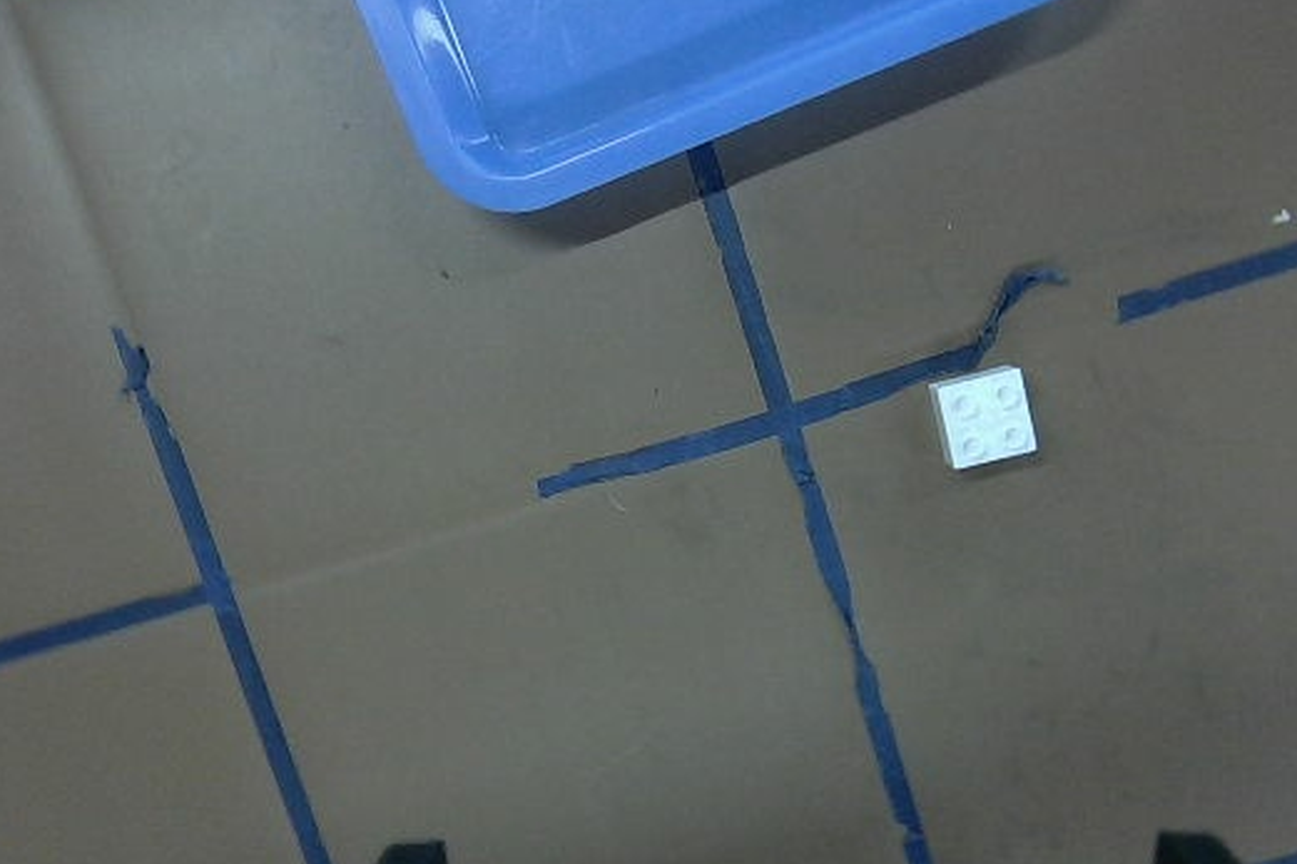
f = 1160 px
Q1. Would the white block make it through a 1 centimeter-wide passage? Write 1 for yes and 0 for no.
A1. 0

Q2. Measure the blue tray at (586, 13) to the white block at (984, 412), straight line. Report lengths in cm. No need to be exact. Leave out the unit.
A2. 21

